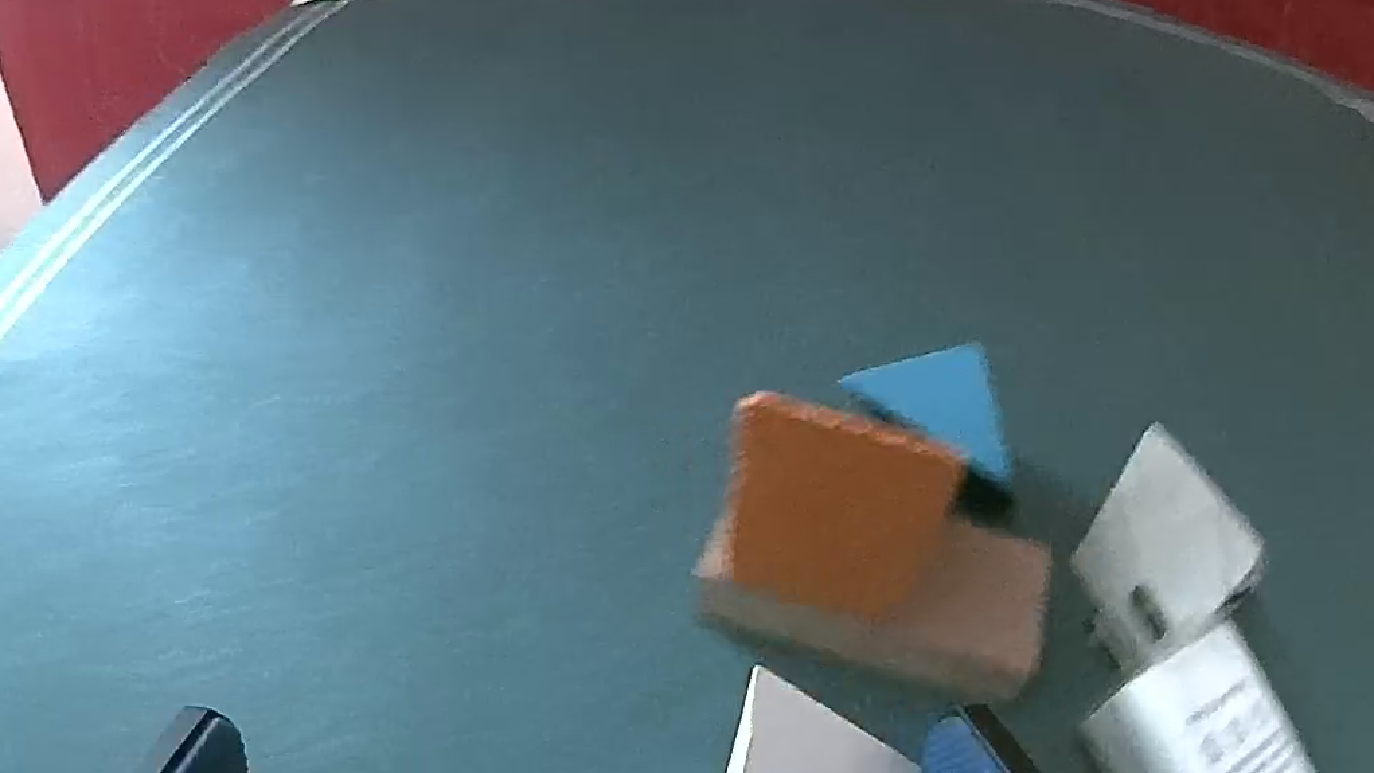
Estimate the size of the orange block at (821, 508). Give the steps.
Physical size ≈ 3.6 cm
Edges: (732, 484), (940, 542)
Size in pixels = sqrt((940 - 732)^2 + (542 - 484)^2) = 216 px
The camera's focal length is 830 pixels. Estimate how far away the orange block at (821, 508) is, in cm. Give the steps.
Depth = focal length * physical size / size in pixels = 830 * 3.6 / 216 = 13.8 cm
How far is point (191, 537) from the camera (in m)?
0.190
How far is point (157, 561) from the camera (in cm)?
18.5
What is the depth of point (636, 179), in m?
0.285
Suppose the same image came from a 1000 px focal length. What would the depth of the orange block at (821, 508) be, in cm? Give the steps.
Depth = focal length * physical size / size in pixels = 1000 * 3.6 / 216 = 16.7 cm
